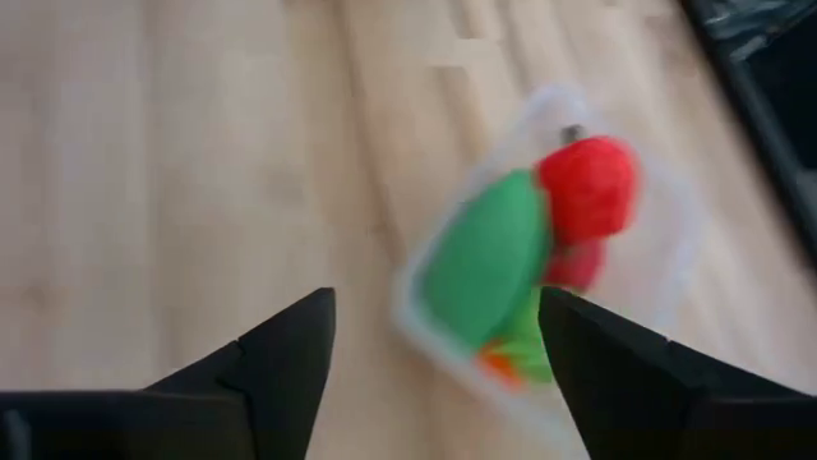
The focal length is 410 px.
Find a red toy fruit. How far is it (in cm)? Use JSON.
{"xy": [589, 173], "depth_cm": 21.8}
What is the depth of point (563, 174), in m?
0.222
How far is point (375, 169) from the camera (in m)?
0.281
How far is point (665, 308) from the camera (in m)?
0.322
